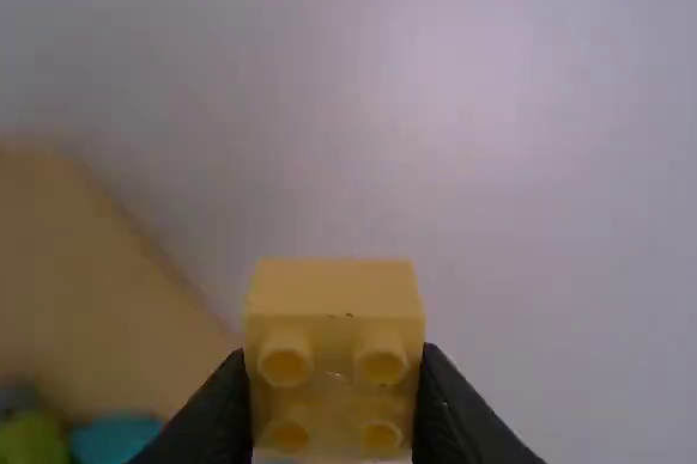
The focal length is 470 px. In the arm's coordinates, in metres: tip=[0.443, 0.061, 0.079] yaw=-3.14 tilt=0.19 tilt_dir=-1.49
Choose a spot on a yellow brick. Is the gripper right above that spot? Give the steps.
Yellow brick: pixel (334, 299)
Spot straight below the gripper: (334, 372)
Error right in the picture ≈ 0.000 m
Error up in the picture ≈ 0.019 m
Picture right, in the arm's axes = (cos(yaw), sin(yaw)) = (cos(-3.14), sin(-3.14)) = (-1.000, -0.002)
Picture up, in the arm's axes = (-sin(yaw), cos(yaw)) = (0.002, -1.000)
Move = error right × picture right + error up × picture up = 0.000 × (-1.000, -0.002) + 0.019 × (0.002, -1.000) = (0.000, -0.019) m
New position = tip + move = (0.443, 0.061) + (0.000, -0.019) = (0.443, 0.042) m
Length of the move = √(0.000² + (-0.019)²) = 0.019 m
Lined up (within 0.02 m)? 0.019 < 0.02, so yes
